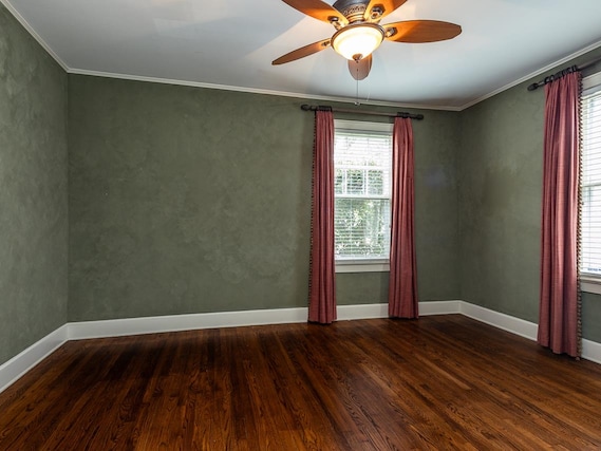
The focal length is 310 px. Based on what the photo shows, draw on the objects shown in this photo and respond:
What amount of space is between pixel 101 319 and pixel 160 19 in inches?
113

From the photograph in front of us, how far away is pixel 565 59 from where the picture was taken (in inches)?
120

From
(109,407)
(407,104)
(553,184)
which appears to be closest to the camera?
(109,407)

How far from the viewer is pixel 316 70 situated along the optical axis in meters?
3.18

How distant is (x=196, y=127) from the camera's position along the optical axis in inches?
137

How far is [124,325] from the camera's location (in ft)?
10.6

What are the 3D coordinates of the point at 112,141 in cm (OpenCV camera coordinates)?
(-198, -89, 321)

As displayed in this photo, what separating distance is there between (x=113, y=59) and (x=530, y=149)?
4279mm

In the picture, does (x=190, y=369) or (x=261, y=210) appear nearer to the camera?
(x=190, y=369)

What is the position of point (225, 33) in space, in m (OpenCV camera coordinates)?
(-0.61, -1.56, 2.52)

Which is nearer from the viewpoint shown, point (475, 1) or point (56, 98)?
point (475, 1)

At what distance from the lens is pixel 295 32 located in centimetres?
250

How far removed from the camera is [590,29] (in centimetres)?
260

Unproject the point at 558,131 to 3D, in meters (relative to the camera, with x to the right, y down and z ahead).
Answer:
(2.38, -0.87, 3.02)

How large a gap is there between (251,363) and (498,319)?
2.91 meters

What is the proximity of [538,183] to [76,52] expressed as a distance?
4643mm

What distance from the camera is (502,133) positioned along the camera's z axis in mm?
3720

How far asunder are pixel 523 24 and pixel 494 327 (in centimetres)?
302

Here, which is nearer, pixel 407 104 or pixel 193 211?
pixel 193 211

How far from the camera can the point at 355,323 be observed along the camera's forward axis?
3814 millimetres

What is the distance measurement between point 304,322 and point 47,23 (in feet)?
12.1

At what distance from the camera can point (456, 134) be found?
436 centimetres

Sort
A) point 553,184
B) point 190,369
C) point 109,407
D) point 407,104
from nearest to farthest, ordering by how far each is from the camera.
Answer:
point 109,407
point 190,369
point 553,184
point 407,104
